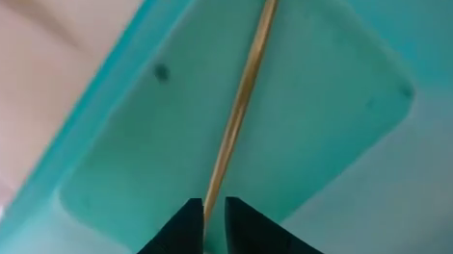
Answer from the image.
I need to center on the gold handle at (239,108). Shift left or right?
right
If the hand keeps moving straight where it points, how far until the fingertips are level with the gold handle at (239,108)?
0.049 metres
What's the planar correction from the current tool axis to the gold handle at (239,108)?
right by 0.014 metres, up by 0.028 metres
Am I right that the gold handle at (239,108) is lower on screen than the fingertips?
no
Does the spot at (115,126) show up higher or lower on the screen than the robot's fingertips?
higher
